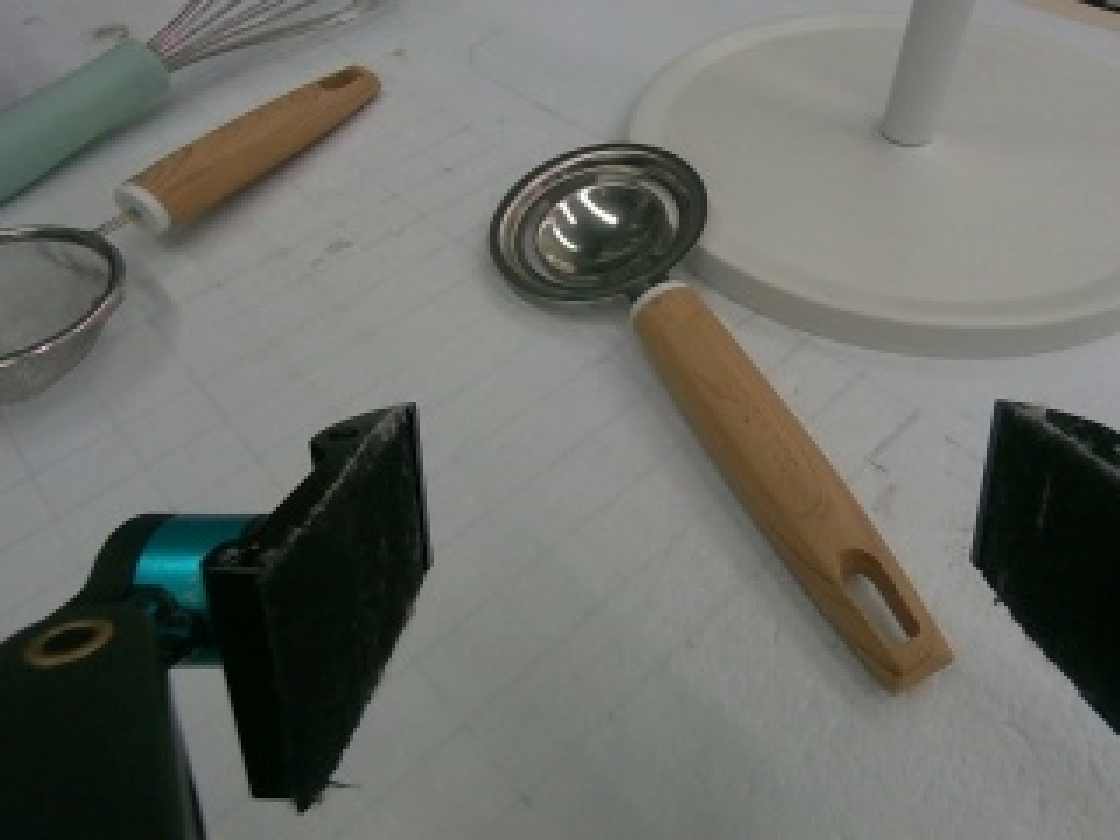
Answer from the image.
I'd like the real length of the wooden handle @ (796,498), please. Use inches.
Around 4.7in, longest side.

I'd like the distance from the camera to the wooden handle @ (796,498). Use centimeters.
It's about 17.8cm away.

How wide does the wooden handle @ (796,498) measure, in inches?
Something like 0.9in.

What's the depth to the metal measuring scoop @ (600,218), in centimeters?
About 25.3cm from the camera.

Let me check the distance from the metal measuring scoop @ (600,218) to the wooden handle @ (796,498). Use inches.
Approximately 4.9in.

